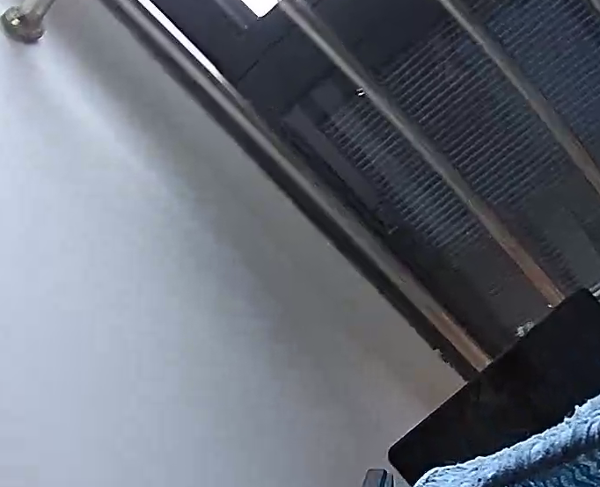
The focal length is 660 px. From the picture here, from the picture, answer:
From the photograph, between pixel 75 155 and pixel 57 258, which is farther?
pixel 75 155

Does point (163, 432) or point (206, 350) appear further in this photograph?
point (206, 350)

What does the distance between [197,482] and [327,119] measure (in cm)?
49.0

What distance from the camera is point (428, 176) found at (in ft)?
2.673

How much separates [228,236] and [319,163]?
0.514ft

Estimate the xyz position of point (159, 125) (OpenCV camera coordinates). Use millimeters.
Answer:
(-192, -161, 867)

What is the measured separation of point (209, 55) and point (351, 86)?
0.640ft

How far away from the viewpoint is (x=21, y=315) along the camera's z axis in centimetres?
51.4

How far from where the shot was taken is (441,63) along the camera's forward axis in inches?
29.10

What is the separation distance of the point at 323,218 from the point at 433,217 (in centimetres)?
14.5

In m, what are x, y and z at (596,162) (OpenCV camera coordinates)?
(0.335, -0.101, 0.695)

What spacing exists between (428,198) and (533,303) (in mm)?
203

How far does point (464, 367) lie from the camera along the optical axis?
863 mm

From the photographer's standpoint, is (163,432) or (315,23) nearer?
(163,432)

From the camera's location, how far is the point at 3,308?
0.504 meters

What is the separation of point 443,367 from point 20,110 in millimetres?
666

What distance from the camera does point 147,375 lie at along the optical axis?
22.71 inches

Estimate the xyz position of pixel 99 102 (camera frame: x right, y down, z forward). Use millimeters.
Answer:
(-261, -185, 808)

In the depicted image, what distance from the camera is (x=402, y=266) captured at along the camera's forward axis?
2.693 feet

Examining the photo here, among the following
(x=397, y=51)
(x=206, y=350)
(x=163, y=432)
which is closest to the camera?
(x=163, y=432)

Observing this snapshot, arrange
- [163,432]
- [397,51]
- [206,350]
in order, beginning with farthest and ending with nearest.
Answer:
[397,51], [206,350], [163,432]

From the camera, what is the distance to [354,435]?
0.746 metres

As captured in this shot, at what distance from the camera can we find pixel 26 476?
420mm
